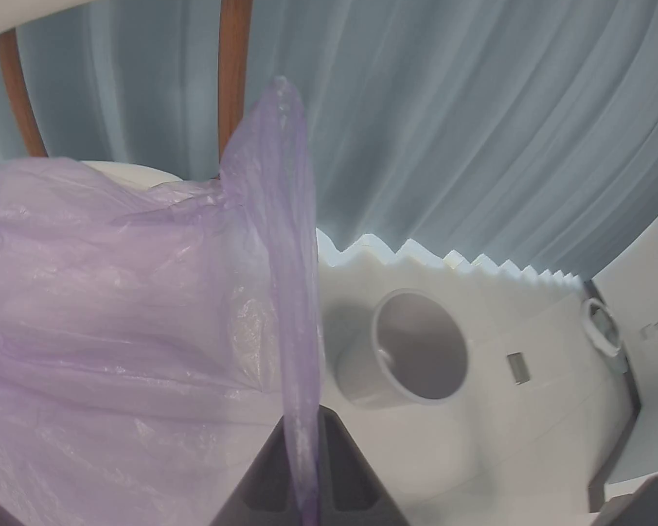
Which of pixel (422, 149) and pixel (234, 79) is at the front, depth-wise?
Pixel (234, 79)
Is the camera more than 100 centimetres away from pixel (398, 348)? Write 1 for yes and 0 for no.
0
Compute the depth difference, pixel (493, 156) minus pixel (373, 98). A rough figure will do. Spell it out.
Fourteen centimetres
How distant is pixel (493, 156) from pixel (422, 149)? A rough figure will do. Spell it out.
Twenty-four centimetres
